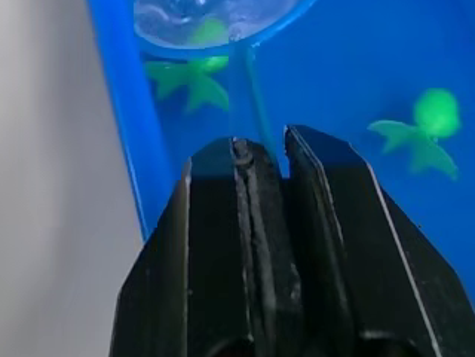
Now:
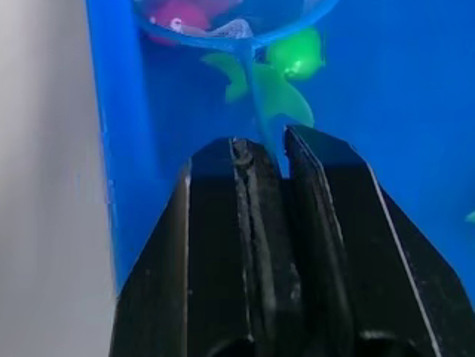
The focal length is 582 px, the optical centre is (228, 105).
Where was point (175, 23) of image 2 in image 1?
moved
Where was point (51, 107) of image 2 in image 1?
[48, 84]
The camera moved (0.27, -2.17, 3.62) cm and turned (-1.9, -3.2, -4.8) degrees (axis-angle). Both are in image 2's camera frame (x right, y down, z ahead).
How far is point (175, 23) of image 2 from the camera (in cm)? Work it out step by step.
Same point in image 1: it moved, so can't triangulate
Estimated depth: about 18.0 cm
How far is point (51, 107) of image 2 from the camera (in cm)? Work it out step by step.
Same point in image 1: (48, 84)
Lens distortion: small
With the camera's turn undone = (48, 84) rotated by (1.9, 3.2, 4.8) degrees = (86, 52)
Disparity in y = 52 - 107 = -55 px
Pixels from centre = 52 - 105 = -53 px
Depth = (focal length * move down - pixels from centre * move ahead) / disparity = (582 * (-2.17) - (-53) * 3.62) / (-55) = (-1262.94 - (-191.86)) / (-55) = -1071.08 / (-55) = 19.5 cm
